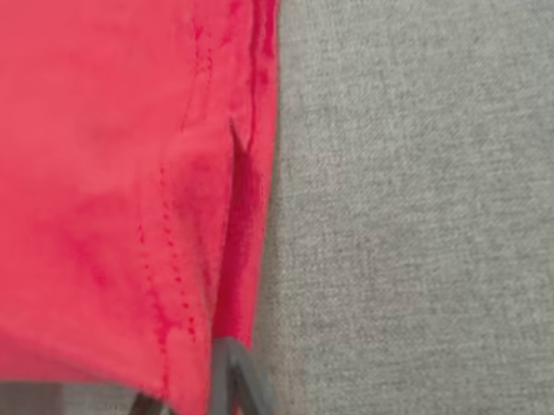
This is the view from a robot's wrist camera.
the spot at x=13, y=84/the spot at x=535, y=411 closer to camera = the spot at x=535, y=411
distance from camera to the spot at x=295, y=346 = 12.4 centimetres
point-to-point distance the spot at x=295, y=346–the spot at x=352, y=264 = 2.1 centimetres
camera range to the spot at x=352, y=264 = 13.1 centimetres
the spot at x=201, y=16 to the spot at x=13, y=84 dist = 5.5 centimetres
